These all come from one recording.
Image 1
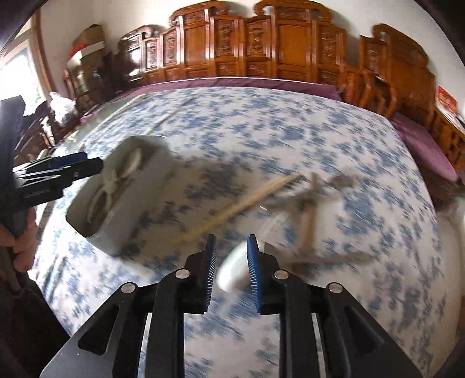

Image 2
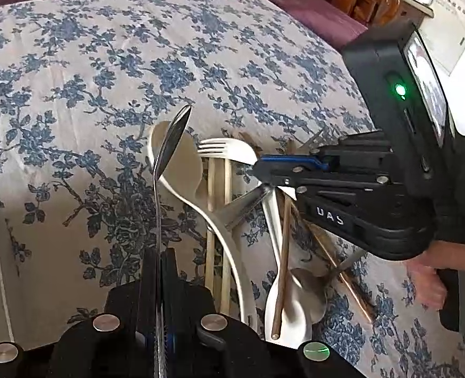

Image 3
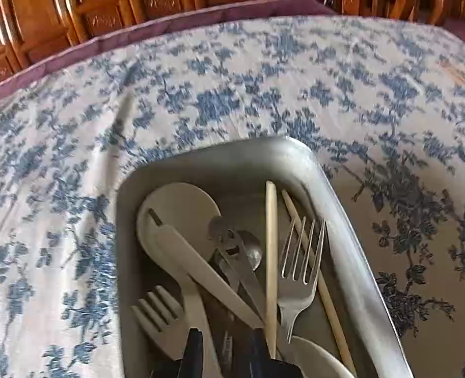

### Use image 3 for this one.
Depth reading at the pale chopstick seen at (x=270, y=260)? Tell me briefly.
17.2 cm or so.

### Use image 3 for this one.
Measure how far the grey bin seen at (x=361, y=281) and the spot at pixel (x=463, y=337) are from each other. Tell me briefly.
It's about 10.1 cm.

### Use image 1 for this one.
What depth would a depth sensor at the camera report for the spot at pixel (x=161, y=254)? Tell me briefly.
Around 20.9 cm.

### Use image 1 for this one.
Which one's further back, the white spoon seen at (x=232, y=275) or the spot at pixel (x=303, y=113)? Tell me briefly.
The more distant is the spot at pixel (x=303, y=113).

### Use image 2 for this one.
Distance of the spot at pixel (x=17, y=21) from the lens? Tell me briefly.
Around 35.2 cm.

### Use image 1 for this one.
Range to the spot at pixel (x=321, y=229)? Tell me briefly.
The camera is 21.1 cm from the spot at pixel (x=321, y=229).

